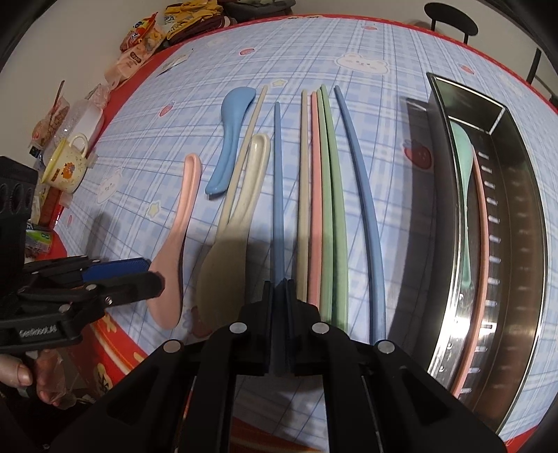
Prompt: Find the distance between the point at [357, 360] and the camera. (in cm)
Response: Maybe 5.9 centimetres.

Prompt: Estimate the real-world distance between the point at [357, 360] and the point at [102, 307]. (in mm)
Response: Around 134 millimetres.

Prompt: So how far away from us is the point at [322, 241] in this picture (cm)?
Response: Approximately 13.1 centimetres.

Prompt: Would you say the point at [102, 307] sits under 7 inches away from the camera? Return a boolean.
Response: true

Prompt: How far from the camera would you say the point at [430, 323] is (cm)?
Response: Its depth is about 8.6 centimetres.

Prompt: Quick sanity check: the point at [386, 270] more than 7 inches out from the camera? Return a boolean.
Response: false

